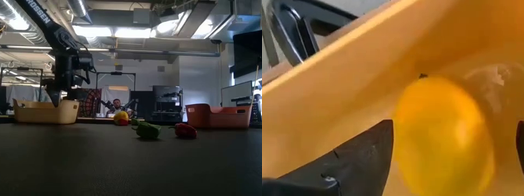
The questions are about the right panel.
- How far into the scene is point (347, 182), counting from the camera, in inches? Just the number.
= 2.8
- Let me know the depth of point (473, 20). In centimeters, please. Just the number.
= 10.7
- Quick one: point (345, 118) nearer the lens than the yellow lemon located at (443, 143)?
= no
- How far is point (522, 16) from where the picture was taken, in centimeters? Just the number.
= 9.7
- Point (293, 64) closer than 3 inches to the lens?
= no
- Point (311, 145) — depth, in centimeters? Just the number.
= 18.7
